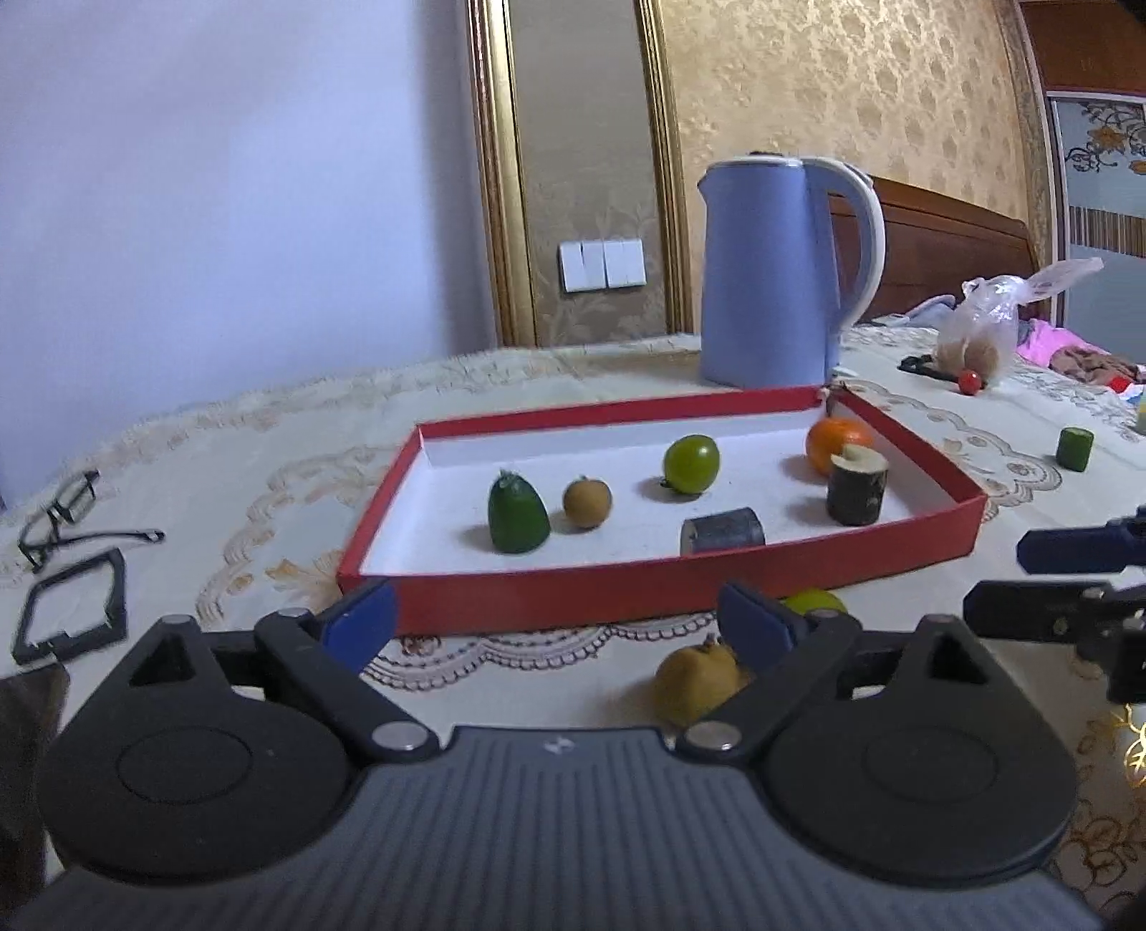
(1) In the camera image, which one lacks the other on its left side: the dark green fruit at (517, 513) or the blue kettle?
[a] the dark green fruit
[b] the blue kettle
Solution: [a] the dark green fruit
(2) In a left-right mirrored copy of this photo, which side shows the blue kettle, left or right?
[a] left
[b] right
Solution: [a] left
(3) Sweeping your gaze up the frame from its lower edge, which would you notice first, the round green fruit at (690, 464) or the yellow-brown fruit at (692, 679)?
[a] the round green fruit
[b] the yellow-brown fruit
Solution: [b] the yellow-brown fruit
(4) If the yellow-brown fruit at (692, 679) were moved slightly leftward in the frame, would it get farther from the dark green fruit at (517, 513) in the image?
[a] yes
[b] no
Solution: [b] no
